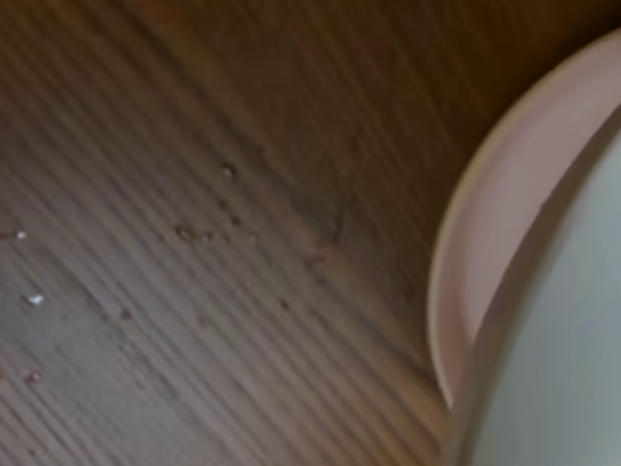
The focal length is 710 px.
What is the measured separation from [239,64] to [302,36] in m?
0.02

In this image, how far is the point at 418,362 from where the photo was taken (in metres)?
0.26

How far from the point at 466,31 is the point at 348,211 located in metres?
0.07

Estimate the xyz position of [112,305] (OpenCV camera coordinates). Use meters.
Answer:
(-0.067, 0.026, 0.262)

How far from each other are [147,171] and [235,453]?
4.30 inches

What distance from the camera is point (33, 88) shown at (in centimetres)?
24.4

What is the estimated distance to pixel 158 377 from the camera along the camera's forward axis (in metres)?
0.27

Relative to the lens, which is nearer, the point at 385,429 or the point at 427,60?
the point at 427,60

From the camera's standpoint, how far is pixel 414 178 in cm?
23.8

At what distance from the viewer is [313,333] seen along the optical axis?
0.841ft

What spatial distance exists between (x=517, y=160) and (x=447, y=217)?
0.03 meters

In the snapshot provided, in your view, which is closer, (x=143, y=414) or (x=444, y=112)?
(x=444, y=112)

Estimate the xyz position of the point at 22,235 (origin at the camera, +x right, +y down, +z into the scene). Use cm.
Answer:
(-9.4, 0.1, 25.8)

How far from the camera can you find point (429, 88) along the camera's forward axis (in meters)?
0.23

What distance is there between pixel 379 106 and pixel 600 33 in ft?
0.24

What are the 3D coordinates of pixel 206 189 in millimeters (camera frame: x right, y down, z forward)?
(-33, -14, 247)

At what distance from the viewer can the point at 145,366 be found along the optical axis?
266 mm

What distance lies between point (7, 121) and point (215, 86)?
0.221 feet

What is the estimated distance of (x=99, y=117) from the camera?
244 mm

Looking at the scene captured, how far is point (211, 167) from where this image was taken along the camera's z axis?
0.24 meters
